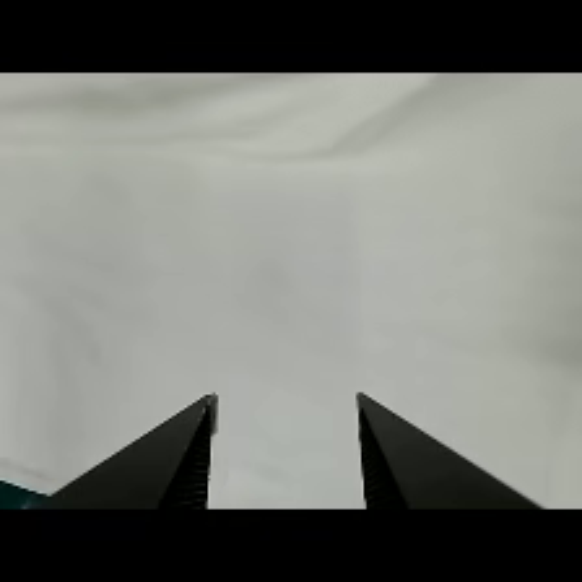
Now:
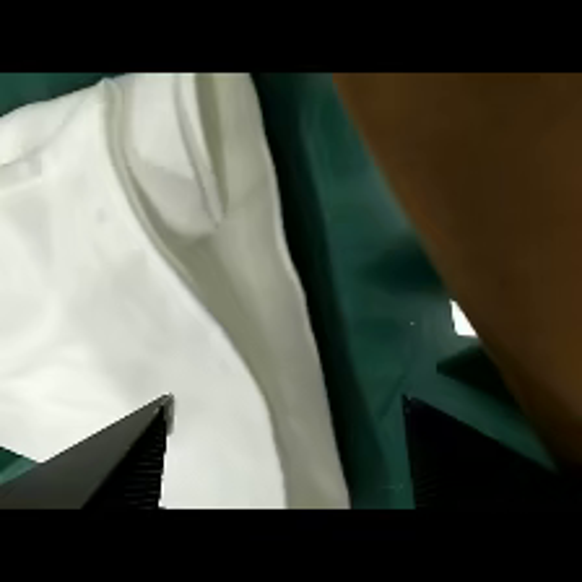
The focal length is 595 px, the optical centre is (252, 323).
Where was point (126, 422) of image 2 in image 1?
on the gripper
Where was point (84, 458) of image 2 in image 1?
on the gripper
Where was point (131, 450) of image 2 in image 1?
on the gripper
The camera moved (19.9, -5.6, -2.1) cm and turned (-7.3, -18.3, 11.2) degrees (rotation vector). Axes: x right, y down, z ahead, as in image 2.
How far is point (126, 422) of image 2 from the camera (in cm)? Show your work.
In image 1: it moves with the camera, so can't triangulate
Estimated depth ≈ 14.3 cm
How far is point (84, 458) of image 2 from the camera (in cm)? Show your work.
In image 1: it moves with the camera, so can't triangulate
Estimated depth ≈ 12.0 cm
